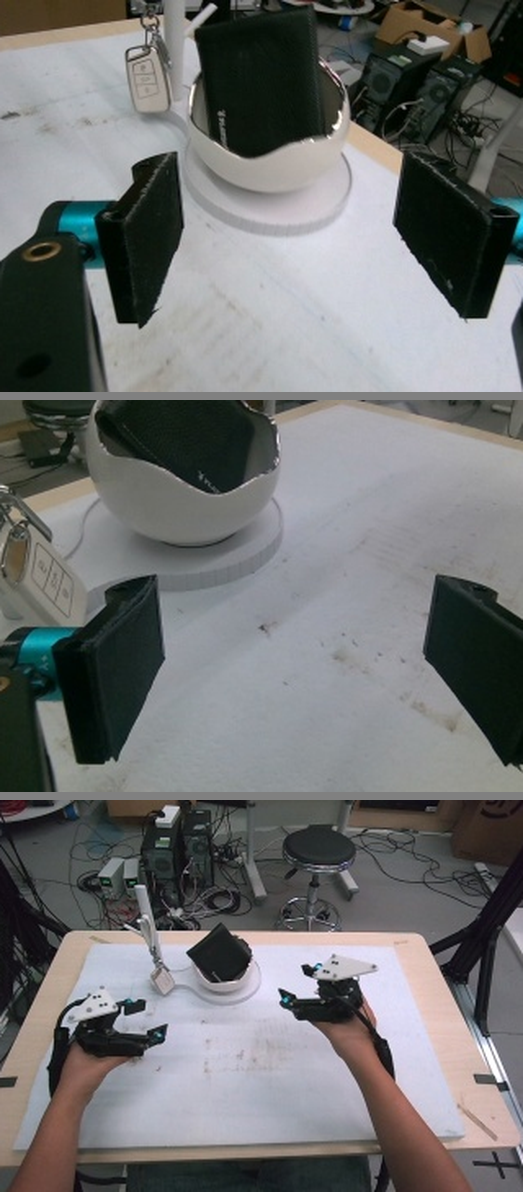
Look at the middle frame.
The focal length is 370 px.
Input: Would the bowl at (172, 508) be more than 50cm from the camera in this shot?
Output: Nope
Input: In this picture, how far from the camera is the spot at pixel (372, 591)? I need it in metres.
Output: Estimated at 0.276m.
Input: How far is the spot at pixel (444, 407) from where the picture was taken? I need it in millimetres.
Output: About 2658mm from the camera.
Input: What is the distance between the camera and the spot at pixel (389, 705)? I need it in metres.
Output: It's roughly 0.204m from the lens.
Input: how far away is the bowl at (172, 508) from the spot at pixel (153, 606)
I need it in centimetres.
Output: ~15.1cm
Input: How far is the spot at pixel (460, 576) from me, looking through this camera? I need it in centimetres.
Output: Depth: 29.5cm.
